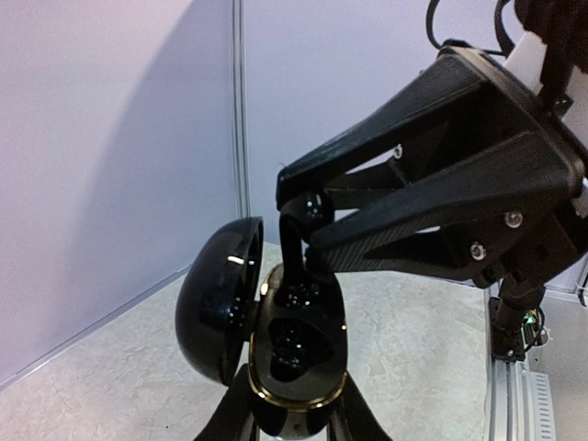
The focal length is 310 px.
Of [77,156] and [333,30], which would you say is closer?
[77,156]

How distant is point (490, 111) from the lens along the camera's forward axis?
0.290 ft

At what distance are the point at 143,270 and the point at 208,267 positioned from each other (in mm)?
702

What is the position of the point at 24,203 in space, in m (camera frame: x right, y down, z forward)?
(-0.464, -0.022, 0.406)

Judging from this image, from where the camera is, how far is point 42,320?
45.0 centimetres

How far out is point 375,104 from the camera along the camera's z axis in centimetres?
71.3

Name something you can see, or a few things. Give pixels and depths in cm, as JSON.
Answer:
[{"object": "glossy black charging case", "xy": [296, 364], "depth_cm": 6.3}, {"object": "black earbud", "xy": [299, 231], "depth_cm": 8.5}]

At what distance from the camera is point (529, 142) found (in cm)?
7.1

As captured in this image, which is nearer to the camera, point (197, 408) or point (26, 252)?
point (197, 408)

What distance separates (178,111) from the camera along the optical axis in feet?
2.302

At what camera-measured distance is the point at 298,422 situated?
0.194 feet

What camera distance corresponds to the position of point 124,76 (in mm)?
545

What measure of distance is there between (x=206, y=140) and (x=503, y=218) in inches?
32.07

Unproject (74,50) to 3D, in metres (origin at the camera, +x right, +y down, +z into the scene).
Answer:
(-0.403, -0.309, 0.429)

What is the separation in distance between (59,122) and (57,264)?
0.869ft

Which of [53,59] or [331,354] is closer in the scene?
[331,354]

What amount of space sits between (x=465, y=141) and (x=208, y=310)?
0.105 meters

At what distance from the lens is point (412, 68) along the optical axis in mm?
638
